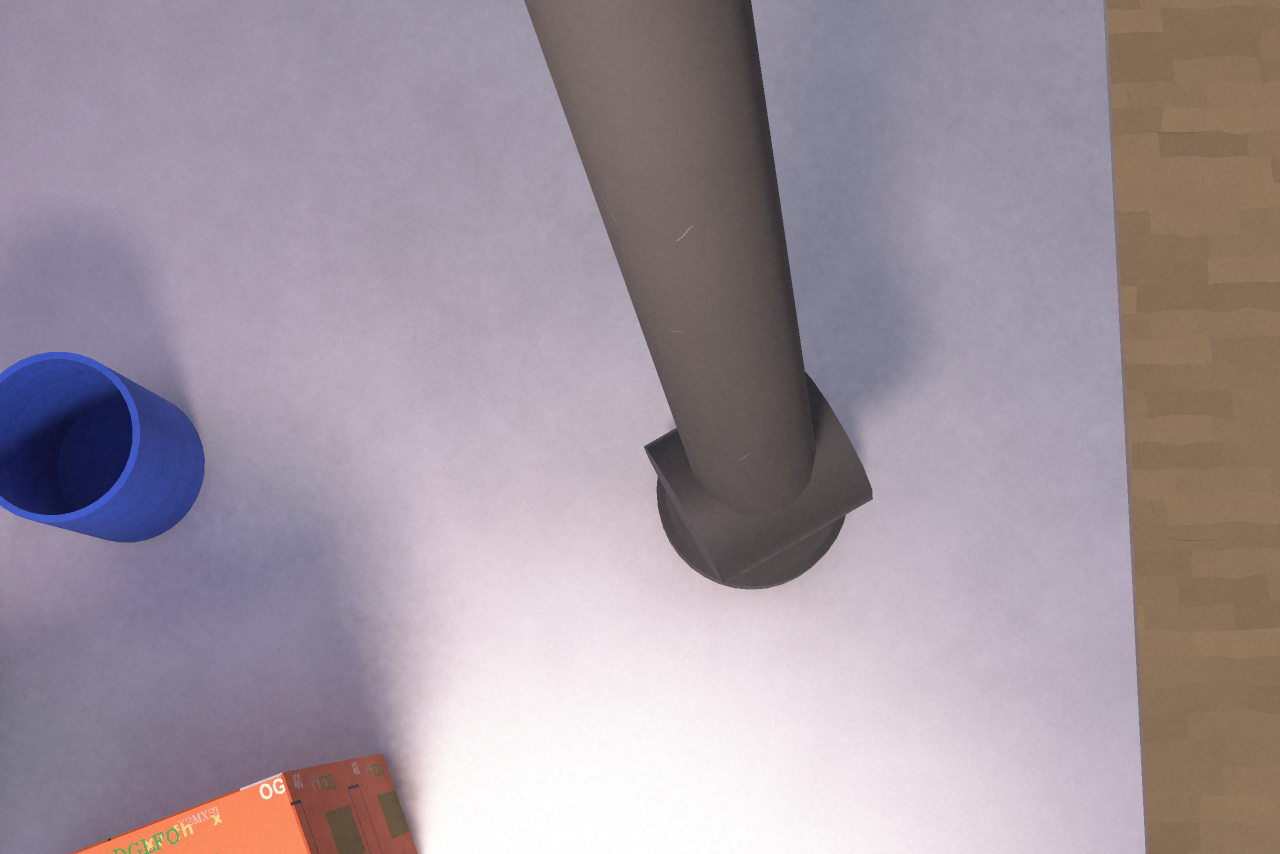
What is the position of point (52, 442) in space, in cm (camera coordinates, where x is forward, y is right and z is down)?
(86.8, -26.6, 0.7)

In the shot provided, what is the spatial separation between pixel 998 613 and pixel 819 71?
0.265 meters

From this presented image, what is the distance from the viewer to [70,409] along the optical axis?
2.839 ft

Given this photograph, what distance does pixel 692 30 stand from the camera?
15.99 inches

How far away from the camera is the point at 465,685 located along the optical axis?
864mm

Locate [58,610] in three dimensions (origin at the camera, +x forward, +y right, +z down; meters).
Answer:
(0.874, -0.265, 0.084)

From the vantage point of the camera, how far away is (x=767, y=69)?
90.0cm

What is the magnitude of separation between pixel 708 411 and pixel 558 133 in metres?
0.305

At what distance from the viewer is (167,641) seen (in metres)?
0.871

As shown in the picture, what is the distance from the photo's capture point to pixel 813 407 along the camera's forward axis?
748 millimetres

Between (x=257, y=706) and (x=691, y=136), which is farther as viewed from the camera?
(x=257, y=706)

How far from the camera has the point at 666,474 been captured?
2.458 feet

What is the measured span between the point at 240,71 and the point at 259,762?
1.058 ft

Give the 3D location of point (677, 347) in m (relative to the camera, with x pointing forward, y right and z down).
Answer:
(0.580, 0.011, -0.024)

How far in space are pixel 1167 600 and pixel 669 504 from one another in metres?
1.043

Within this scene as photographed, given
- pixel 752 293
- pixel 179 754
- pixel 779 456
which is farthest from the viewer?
pixel 179 754

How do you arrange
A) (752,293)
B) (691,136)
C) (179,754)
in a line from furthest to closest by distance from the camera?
(179,754) > (752,293) > (691,136)

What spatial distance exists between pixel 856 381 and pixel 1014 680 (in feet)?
0.499

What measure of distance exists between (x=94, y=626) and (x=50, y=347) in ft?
0.431

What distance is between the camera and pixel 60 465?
34.61 inches

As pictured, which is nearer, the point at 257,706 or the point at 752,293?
the point at 752,293

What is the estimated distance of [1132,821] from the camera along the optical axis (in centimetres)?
84.8
